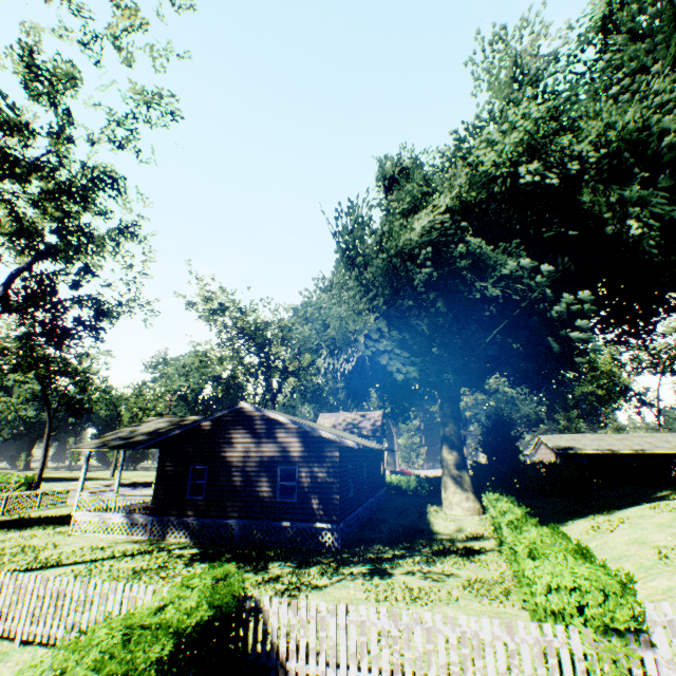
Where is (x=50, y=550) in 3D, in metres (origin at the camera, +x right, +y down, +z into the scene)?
(-12.99, 9.60, 15.25)

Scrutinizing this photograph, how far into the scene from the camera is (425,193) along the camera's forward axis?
2192cm

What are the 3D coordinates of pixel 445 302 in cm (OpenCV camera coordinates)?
(694, -229, 2188)

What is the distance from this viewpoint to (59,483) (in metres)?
52.7

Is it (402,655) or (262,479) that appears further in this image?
(262,479)

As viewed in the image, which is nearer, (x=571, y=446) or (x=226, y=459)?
(x=226, y=459)

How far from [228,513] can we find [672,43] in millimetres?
25302

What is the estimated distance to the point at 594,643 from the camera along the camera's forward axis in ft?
17.8

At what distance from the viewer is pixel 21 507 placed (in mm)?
26000

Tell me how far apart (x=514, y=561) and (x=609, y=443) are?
4609 cm

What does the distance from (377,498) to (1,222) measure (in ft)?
101

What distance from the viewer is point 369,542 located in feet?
54.4

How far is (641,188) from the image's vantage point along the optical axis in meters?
18.0

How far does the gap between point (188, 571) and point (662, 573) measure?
14.9 m

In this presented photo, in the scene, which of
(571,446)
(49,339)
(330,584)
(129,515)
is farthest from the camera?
(571,446)

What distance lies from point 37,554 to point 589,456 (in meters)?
53.0

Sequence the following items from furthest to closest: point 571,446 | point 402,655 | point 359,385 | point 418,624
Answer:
point 571,446
point 359,385
point 402,655
point 418,624

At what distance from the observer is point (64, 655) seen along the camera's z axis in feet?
13.9

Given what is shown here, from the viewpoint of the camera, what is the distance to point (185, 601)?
5.85 metres

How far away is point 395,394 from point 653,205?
18.2 metres

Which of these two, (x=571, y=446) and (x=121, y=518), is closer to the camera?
(x=121, y=518)

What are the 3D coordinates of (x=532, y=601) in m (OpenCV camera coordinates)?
(4.57, 6.18, 7.93)

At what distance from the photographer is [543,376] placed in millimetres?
19938
